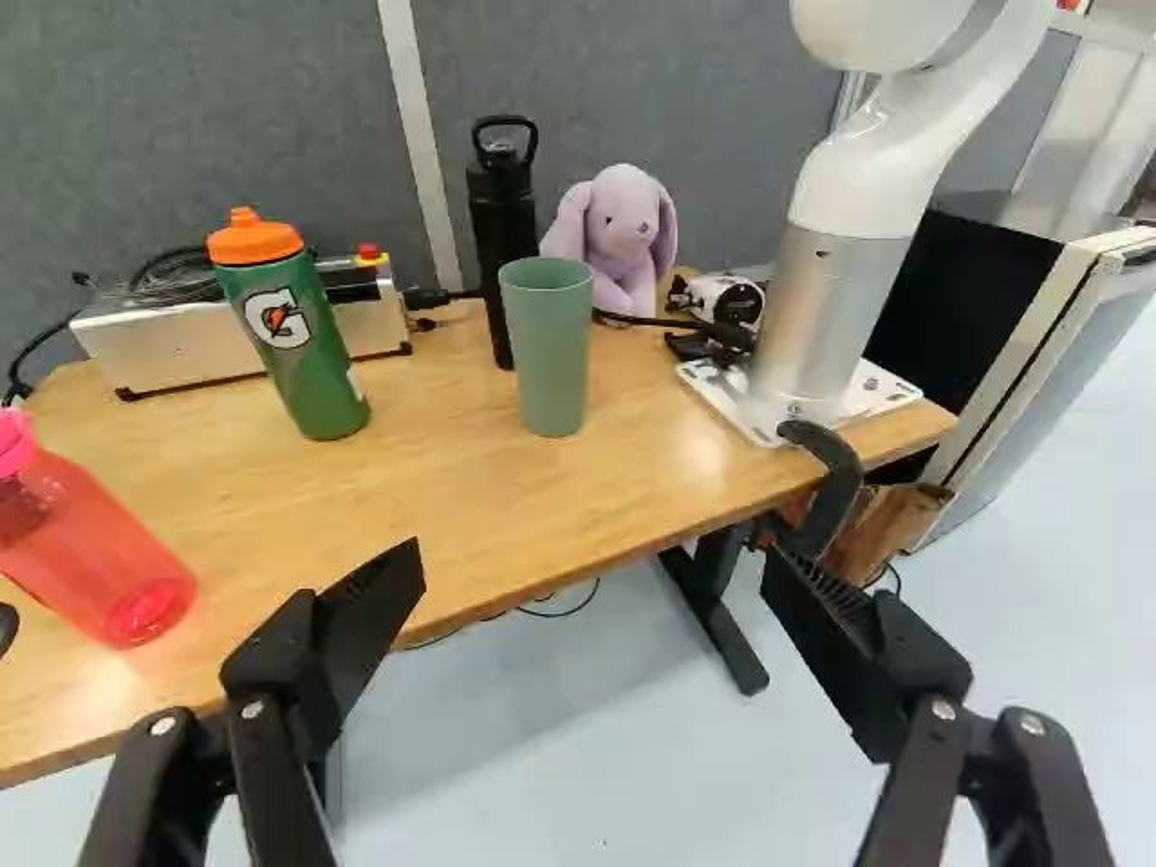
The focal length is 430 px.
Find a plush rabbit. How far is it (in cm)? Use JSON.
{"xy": [616, 224], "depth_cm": 59.6}
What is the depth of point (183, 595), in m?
0.316
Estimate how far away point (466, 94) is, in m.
0.630
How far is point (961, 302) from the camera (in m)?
0.884
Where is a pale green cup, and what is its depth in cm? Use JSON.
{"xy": [548, 293], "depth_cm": 35.9}
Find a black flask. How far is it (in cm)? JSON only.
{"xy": [499, 185], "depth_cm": 42.8}
